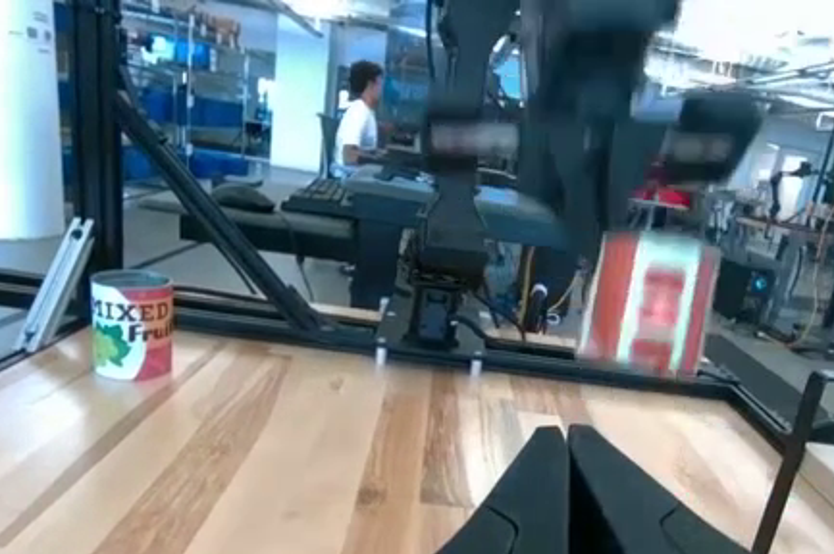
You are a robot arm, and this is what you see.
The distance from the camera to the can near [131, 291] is 54.4 cm.
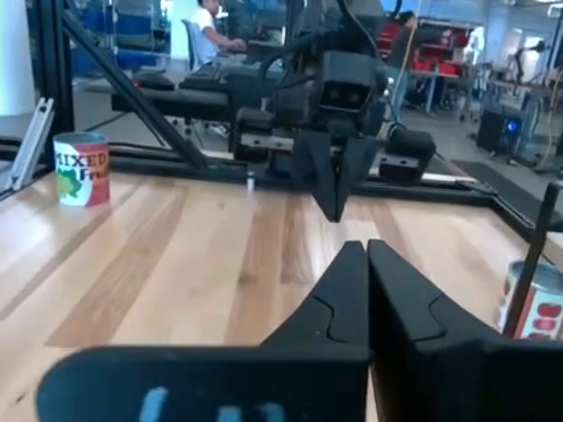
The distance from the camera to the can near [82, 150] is 55.2 cm.
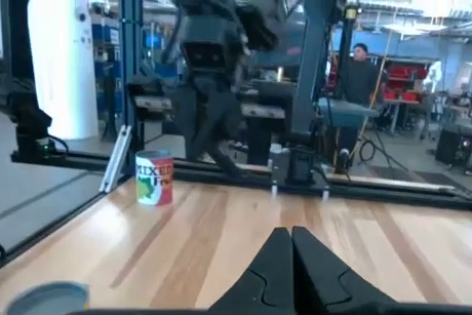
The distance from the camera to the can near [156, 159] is 58.1 cm.
